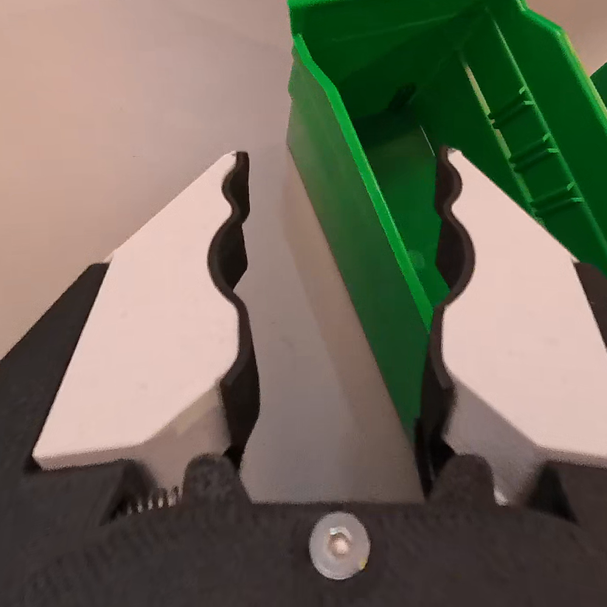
please estimate depth for pixel 373,565
A. 3.1 in
B. 2.1 in
B
How far away does pixel 148,494 sit from the point where this was shot?
A. 2.9 in
B. 1.9 in
A
Find the distance between pixel 219,260 and pixel 247,564.
A. 2.2 in
B. 1.4 in
A
Which object, pixel 205,379 or pixel 247,564, has more distance to the camera?
A. pixel 205,379
B. pixel 247,564
A
between pixel 219,260 and pixel 73,593 which is further from camera
A. pixel 219,260
B. pixel 73,593
A
Work out how far pixel 373,565 is from pixel 205,379.
A. 0.7 in
B. 1.3 in
B
